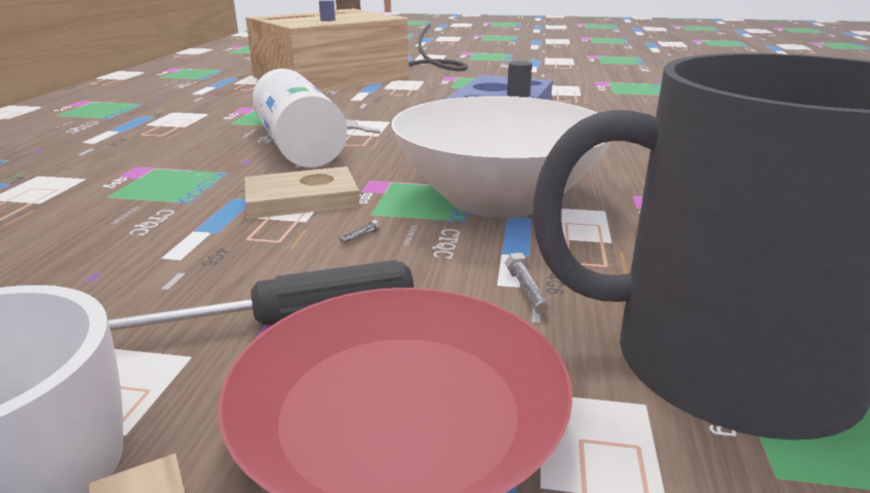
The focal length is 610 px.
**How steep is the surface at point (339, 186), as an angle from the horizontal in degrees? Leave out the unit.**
0

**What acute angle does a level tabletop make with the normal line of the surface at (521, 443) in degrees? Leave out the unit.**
50

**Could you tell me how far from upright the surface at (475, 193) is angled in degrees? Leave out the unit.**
38

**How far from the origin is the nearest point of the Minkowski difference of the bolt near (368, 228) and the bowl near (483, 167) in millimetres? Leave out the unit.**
36

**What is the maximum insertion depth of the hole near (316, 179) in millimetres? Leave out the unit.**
7

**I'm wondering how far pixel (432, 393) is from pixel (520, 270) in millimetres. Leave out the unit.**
88

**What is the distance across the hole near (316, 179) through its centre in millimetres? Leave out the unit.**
20

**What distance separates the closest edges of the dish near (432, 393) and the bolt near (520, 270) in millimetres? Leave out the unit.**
28

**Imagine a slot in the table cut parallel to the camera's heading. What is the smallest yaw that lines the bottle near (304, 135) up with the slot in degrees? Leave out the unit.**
23

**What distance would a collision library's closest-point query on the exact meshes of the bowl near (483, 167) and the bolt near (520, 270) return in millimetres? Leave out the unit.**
40

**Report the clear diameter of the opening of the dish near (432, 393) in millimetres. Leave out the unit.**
104

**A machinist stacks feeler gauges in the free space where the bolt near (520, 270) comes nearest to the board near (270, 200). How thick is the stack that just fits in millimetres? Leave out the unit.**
108

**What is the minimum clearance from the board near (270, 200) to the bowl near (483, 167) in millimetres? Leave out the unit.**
34

